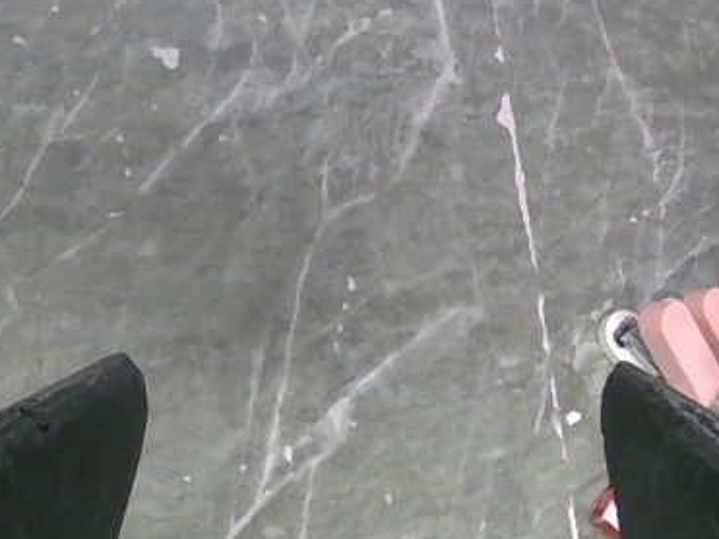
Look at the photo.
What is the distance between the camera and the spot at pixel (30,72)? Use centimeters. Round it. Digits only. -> 37
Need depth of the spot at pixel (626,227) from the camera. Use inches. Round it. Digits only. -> 18
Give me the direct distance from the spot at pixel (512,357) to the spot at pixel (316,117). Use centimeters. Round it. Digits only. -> 15
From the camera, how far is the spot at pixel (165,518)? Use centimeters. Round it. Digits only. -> 33
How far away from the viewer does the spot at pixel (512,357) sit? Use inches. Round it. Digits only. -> 16
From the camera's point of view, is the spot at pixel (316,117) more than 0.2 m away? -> yes
